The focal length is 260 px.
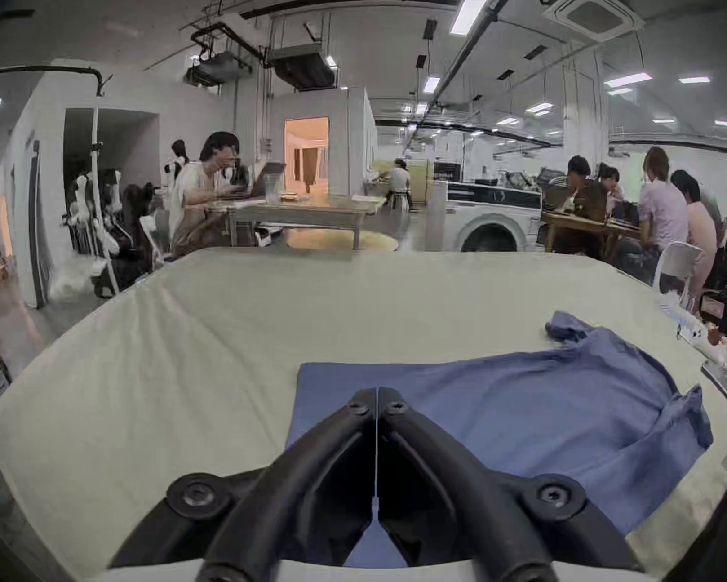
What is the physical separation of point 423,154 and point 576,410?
7951 mm

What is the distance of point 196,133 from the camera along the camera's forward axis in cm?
375.3

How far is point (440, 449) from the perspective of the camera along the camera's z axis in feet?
0.227

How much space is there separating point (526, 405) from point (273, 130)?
6829 millimetres

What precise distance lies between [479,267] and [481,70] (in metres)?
8.857

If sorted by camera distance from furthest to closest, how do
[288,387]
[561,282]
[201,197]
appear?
[201,197] > [561,282] > [288,387]

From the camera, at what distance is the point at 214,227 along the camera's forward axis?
1.415 meters

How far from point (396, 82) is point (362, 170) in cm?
351.3

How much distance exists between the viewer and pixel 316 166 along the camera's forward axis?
5872 millimetres

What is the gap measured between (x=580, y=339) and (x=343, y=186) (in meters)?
6.073

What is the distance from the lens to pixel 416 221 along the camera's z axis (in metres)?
5.053

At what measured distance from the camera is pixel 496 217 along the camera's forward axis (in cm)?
121.9

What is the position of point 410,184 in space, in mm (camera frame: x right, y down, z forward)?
(1302, -2926, 6591)

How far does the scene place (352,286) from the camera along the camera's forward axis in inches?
26.68

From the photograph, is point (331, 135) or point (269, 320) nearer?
point (269, 320)

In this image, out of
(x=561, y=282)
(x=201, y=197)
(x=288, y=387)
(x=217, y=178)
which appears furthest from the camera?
(x=217, y=178)

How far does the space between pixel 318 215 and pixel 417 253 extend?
448 mm

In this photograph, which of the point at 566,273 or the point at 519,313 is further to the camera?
the point at 566,273

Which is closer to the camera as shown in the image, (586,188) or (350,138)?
(586,188)

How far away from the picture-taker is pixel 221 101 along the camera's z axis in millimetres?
4150

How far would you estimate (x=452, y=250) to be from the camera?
4.359 ft

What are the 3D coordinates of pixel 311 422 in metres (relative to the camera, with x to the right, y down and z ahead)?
(-0.064, 0.162, 0.287)

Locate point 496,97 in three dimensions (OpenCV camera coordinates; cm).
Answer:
(419.4, -610.3, 583.6)
